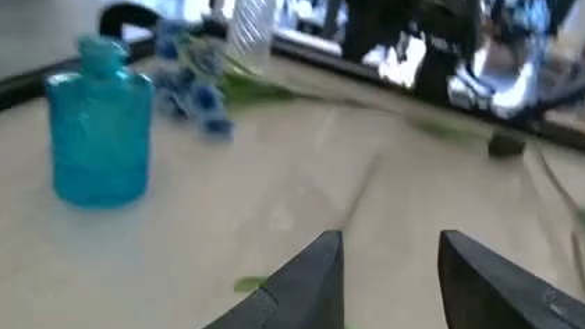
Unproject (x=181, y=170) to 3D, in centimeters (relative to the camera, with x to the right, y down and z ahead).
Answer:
(-9.1, 0.5, 39.2)

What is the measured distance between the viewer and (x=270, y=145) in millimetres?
460

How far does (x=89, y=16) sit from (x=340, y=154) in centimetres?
315.7

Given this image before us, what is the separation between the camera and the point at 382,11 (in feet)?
1.453

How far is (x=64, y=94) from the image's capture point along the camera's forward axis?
0.984ft

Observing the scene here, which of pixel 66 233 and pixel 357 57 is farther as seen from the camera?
pixel 357 57

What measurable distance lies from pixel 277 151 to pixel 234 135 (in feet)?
0.152

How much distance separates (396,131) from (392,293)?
288mm

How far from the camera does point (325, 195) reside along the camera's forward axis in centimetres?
39.8

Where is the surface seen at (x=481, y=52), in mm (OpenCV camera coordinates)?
(274, -163, 627)

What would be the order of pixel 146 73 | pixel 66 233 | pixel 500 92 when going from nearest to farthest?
pixel 66 233 < pixel 146 73 < pixel 500 92

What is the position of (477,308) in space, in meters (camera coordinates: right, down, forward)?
(0.033, 0.026, 0.077)

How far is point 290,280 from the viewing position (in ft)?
0.258

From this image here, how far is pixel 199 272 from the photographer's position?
295mm

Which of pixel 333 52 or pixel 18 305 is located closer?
pixel 18 305

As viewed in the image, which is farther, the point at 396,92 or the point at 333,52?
the point at 333,52

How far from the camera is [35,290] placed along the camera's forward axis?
0.263m

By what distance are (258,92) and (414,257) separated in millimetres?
301

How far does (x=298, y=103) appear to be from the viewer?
0.568 m

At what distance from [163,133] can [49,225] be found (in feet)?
0.499

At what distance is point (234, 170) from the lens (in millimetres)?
407

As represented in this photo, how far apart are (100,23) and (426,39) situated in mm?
444

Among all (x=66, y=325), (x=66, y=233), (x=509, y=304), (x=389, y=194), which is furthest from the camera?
(x=389, y=194)
